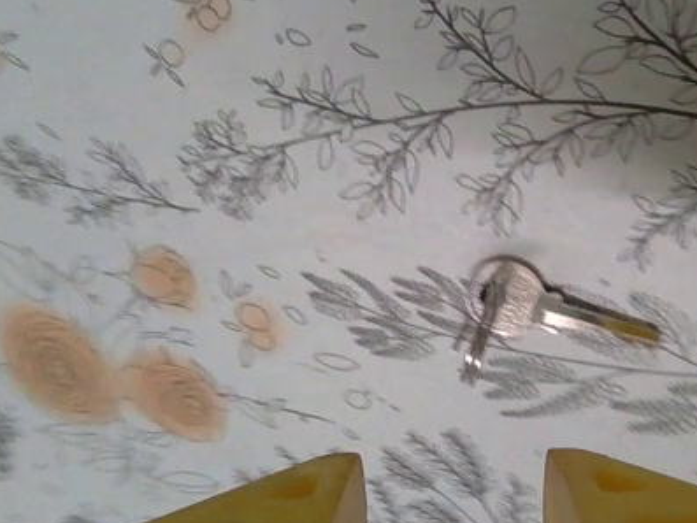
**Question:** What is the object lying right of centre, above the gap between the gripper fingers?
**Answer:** A small metal key

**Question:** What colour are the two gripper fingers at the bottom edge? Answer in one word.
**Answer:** Yellow

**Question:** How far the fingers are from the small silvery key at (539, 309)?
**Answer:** 5.6 centimeters

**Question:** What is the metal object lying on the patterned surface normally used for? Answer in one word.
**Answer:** Unlocking

